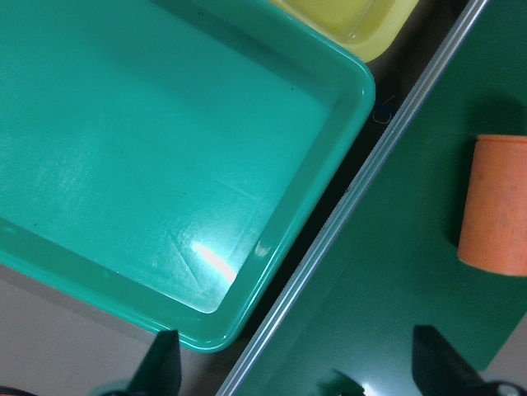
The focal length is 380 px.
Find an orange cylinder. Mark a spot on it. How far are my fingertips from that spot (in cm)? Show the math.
Where the fingertips would meet: pixel (293, 336), depth ≈ 16.0 cm
Orange cylinder: pixel (492, 241), depth ≈ 22.9 cm
Ahead = object depth - fingertip depth = 22.9 - 16.0 = 6.9 cm
Right of the fingertips ≈ 12.5 cm
Down from the fingertips ≈ -3.2 cm
Distance = √(ahead² + right² + down²) = √(6.9² + 12.5² + (-3.2)²) = 14.6 cm
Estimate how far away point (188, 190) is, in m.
0.297
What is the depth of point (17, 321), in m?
0.305
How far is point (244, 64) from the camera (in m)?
0.282
